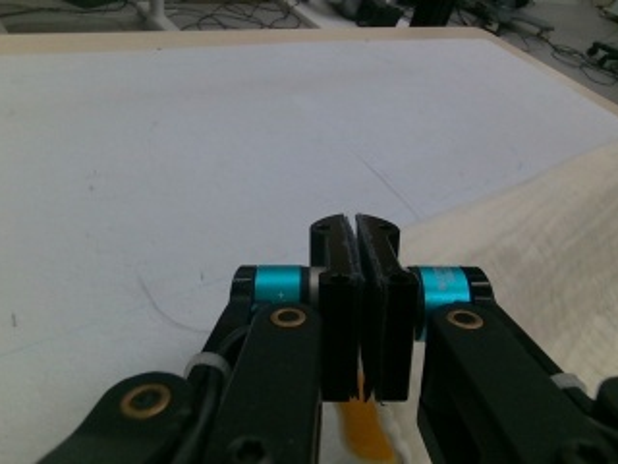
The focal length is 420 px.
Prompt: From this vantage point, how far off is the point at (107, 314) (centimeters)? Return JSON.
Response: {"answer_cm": 15.0}

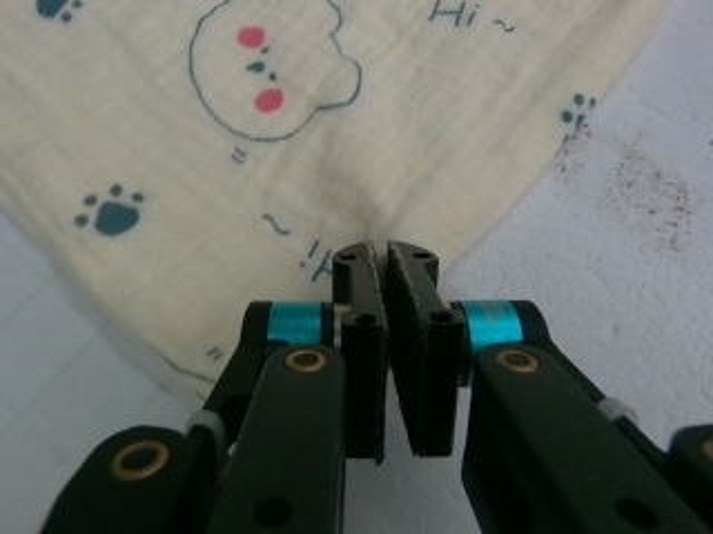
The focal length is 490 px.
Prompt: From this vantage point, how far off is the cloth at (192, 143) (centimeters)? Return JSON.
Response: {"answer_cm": 13.0}

